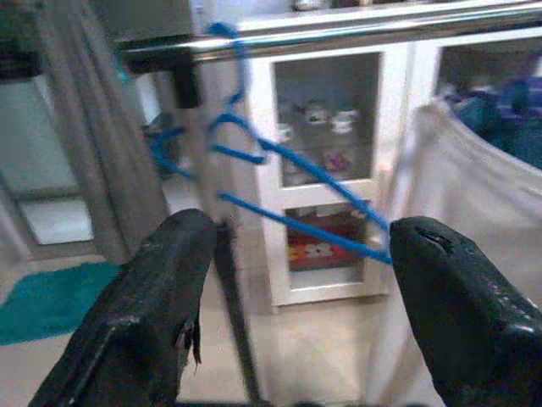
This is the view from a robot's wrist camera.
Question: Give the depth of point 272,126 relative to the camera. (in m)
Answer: About 0.784 m

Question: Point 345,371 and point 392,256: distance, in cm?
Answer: About 92.1 cm

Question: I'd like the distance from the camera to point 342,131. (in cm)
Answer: About 85.3 cm

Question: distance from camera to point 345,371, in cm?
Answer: About 89.8 cm

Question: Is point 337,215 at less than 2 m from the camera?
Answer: Yes

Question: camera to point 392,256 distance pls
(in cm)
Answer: About 9.9 cm

